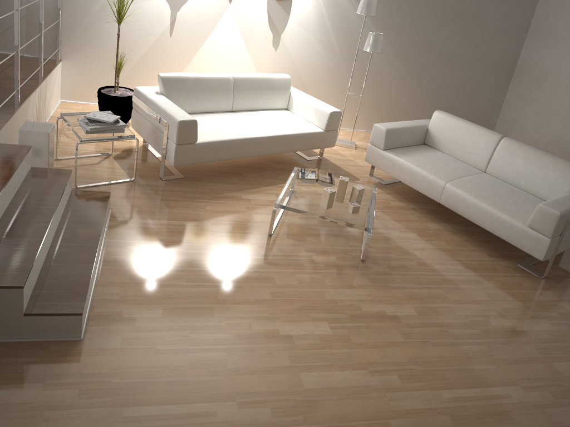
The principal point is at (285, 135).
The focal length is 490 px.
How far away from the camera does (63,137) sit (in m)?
4.43

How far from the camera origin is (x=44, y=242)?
254 cm

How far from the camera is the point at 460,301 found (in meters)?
3.16

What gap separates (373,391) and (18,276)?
5.72 feet

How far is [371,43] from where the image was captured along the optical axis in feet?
16.9

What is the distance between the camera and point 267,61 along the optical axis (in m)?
5.63

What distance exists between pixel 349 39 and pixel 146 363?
4.36m

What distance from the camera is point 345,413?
2.19m

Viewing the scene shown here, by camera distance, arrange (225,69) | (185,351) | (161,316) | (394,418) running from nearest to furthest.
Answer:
(394,418)
(185,351)
(161,316)
(225,69)

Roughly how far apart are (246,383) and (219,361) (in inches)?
7.0

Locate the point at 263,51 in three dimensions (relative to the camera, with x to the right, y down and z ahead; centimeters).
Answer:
(-25, -96, 558)

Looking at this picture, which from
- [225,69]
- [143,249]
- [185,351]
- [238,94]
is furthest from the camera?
[225,69]

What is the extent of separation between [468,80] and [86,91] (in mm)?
4650

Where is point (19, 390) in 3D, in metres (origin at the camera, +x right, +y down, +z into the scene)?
(-1.10, 1.05, 2.01)

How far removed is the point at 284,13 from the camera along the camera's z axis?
5.47m

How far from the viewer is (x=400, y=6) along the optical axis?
5.73 meters

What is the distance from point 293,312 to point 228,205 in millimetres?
1218

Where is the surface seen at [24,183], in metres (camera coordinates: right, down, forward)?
(-1.59, 0.29, 2.97)

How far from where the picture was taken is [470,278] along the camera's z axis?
343 cm

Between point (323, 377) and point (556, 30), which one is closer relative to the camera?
point (323, 377)

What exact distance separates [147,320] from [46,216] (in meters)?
0.81

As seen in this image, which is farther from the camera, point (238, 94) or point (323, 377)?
point (238, 94)

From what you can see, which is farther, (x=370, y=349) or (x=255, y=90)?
(x=255, y=90)
